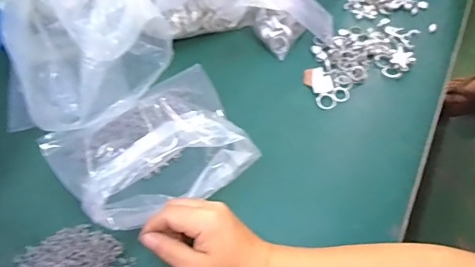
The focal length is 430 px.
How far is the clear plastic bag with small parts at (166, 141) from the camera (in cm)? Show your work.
Endpoints: (70, 193), (227, 118)
Actual span ~ 18.4 cm
Span in the image = sqrt((227 - 70)**2 + (193 - 118)**2) = 174 px
Depth = focal length * actual span / span in the image = 430 * 18.4 / 174 = 45.5 cm
